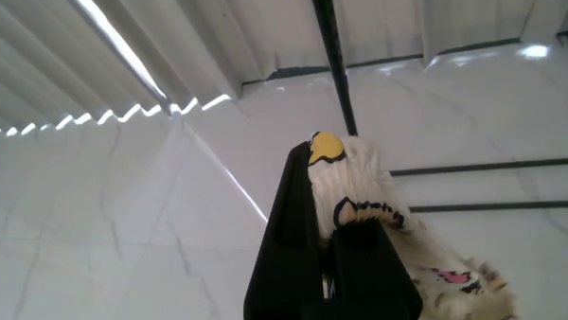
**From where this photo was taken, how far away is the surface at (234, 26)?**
It's roughly 4.6 ft from the lens.

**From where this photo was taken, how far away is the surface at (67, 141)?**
It's roughly 6.1 ft from the lens.

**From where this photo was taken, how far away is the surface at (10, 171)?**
It's roughly 6.1 ft from the lens.

